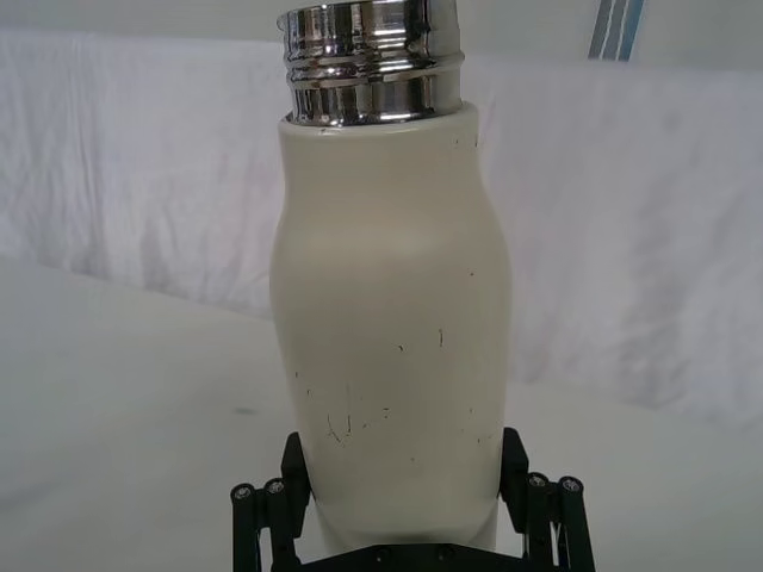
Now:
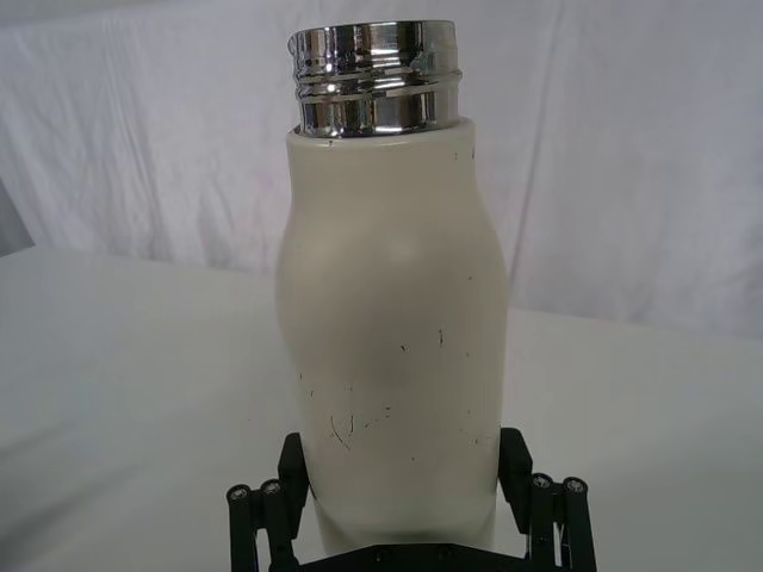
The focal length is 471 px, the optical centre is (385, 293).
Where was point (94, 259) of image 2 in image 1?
[24, 265]
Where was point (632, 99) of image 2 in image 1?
[541, 189]
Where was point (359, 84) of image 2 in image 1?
moved
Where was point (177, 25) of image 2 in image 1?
[148, 59]
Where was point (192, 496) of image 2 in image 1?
[118, 504]
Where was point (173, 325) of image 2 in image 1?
[107, 341]
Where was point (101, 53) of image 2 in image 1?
[66, 69]
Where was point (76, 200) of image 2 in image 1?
[11, 204]
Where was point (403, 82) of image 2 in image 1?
moved
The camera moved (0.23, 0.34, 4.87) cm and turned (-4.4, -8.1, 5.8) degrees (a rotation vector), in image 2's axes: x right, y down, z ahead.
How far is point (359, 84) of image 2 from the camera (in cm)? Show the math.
Same point in image 1: it moved, so can't triangulate
Estimated depth ≈ 10.2 cm
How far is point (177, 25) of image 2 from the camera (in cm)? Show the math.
Same point in image 1: (148, 59)
Lens distortion: small
With the camera's turn undone = (148, 59) rotated by (4.4, 8.1, -5.8) degrees = (196, 50)
Shift in y = 50 - 25 = 25 px
Pixels from centre = 50 - 293 = -243 px
Depth = (focal length × move down - pixels from centre × move ahead) / shift = (471 × 0.34 - (-243) × 4.87) / 25 = (160.14 - (-1183.41)) / 25 = 1343.55 / 25 = 53.7 cm
